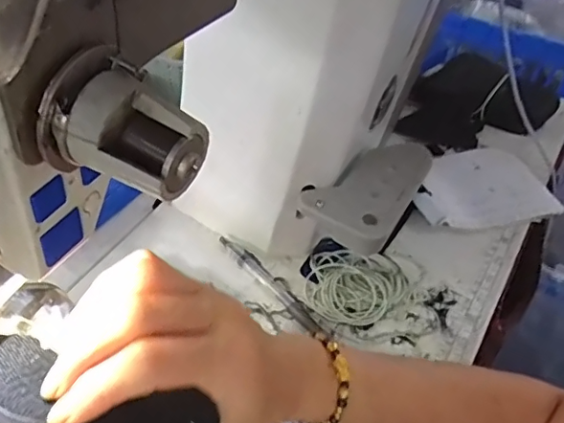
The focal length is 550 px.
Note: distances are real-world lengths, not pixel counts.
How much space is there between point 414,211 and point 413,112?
0.594 ft

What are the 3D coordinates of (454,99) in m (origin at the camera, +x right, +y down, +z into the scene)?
(0.195, -0.128, 0.659)

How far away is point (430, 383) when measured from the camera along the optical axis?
337 millimetres

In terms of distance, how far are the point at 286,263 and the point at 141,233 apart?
13.0 cm

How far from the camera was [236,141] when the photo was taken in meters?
0.404

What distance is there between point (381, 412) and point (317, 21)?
227mm

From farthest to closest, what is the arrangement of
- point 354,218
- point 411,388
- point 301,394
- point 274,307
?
point 274,307
point 354,218
point 411,388
point 301,394

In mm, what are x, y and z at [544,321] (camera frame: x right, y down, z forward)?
(332, 141, 727)

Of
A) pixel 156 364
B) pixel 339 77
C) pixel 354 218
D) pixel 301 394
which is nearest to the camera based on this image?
pixel 156 364

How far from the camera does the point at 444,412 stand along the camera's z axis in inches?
12.52

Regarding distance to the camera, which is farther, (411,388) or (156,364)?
(411,388)

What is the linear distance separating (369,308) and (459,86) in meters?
0.324

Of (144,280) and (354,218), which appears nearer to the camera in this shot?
(144,280)

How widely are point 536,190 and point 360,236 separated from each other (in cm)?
25.6

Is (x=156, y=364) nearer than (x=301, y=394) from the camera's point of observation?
Yes

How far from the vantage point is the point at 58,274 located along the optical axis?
0.441 m

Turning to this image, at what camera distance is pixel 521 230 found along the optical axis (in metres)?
0.529

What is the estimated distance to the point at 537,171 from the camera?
0.593 metres

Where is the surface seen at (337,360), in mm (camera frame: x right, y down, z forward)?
(29, 80, 293)

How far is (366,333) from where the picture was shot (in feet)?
1.471

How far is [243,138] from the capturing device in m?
0.400

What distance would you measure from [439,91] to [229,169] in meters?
0.340

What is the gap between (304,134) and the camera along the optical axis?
38.8 cm
